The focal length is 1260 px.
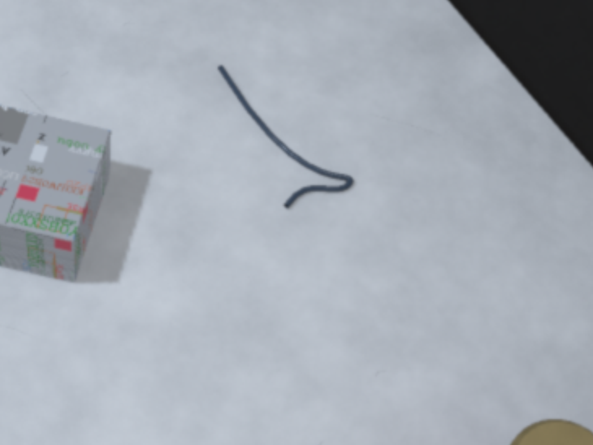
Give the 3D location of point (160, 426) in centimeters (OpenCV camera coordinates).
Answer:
(-9.3, 13.9, 87.2)

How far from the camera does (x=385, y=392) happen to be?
90.8cm

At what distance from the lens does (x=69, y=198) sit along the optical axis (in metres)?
0.884

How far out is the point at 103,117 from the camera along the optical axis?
99.8cm

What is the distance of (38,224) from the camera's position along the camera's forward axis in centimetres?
87.0

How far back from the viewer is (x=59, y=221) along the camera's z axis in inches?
34.40

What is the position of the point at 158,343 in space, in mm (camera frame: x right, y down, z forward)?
(-98, 86, 904)

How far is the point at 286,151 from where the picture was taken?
100.0cm

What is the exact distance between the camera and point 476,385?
92.0 centimetres

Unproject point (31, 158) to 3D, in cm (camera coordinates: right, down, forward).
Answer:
(-18.7, -4.5, 89.7)

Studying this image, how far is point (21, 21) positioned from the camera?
1037mm

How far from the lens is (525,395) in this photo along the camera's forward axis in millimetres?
921
